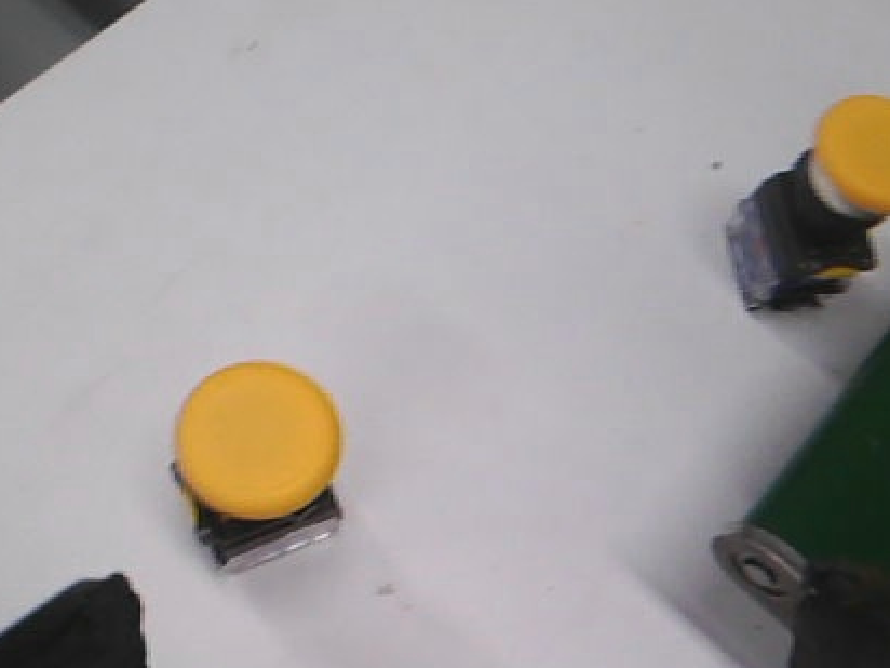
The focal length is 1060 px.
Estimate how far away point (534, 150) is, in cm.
37.3
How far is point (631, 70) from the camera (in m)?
0.39
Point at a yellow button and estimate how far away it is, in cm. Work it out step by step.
Pixel: (260, 439)
Endpoints: (176, 439), (340, 439)
Span in the image = 340 - 176 = 164 px
Actual span: about 3.7 cm
Depth = focal length * actual span / span in the image = 1060 * 3.7 / 164 = 23.9 cm
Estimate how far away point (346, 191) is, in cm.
35.5
